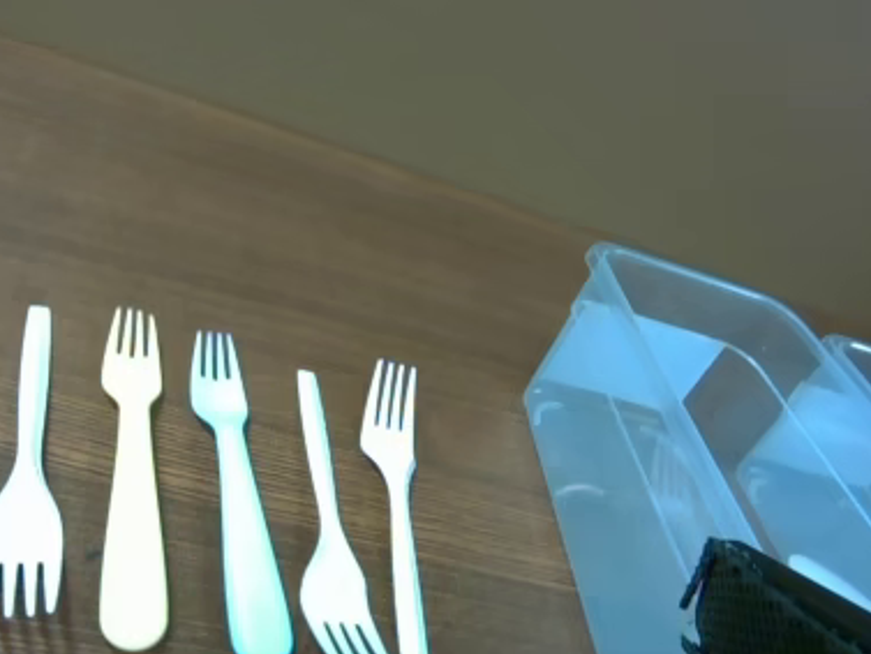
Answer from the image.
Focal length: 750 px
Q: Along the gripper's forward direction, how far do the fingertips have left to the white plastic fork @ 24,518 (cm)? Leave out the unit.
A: 13.0
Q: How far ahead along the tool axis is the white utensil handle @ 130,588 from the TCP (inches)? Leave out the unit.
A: 4.6
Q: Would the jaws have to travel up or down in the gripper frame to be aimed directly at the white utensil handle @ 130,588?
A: down
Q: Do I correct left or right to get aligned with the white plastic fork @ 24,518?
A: left
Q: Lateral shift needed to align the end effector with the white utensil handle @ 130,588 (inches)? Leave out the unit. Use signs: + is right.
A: -2.9
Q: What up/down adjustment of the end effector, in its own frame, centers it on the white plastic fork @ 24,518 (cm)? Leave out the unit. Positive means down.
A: 10.6
